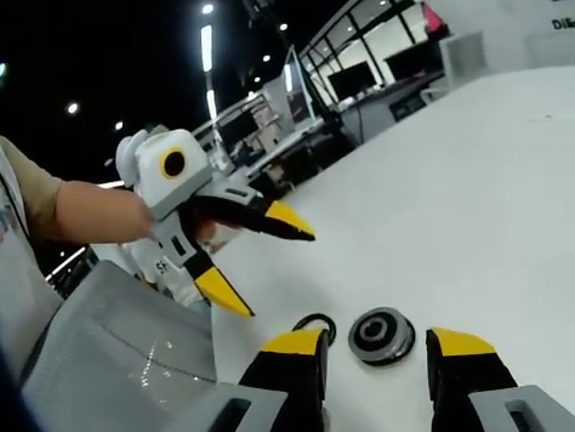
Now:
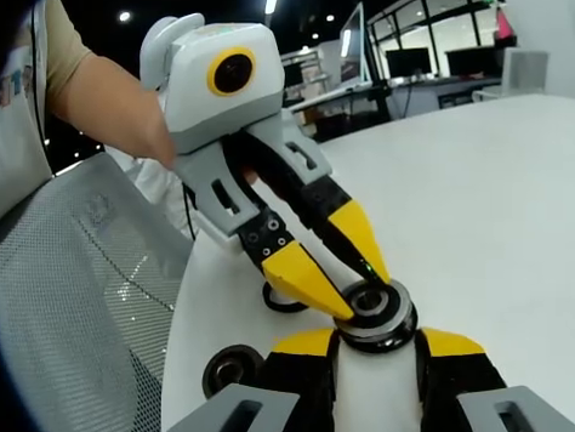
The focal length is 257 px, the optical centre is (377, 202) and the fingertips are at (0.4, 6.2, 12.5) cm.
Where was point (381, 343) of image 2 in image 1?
[387, 358]
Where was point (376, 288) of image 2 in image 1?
[375, 315]
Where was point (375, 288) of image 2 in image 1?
[374, 316]
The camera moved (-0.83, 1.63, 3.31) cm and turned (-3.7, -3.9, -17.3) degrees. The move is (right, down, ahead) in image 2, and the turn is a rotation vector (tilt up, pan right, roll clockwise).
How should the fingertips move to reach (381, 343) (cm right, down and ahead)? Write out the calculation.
Same point in image 1: (387, 358)
Lens distortion: too large to triangulate
Estimated depth ≈ 11.3 cm
Right of the camera ≈ 0.2 cm
Down from the camera ≈ 6.9 cm
Offset = (right, down, depth) - fingertips = (0.2, 6.9, 11.3) - (0.4, 6.2, 12.5) = (-0.2, 0.7, -1.2) cm
If I closed now, would that point be between the fingertips? yes
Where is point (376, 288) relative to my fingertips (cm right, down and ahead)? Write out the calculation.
Same point in image 1: (375, 315)
Lens distortion: too large to triangulate
Estimated depth ≈ 13.2 cm
Right of the camera ≈ -0.1 cm
Down from the camera ≈ 4.6 cm
Offset = (right, down, depth) - fingertips = (-0.1, 4.6, 13.2) - (0.4, 6.2, 12.5) = (-0.5, -1.6, 0.7) cm
If I closed now, would that point be between the fingertips? maybe
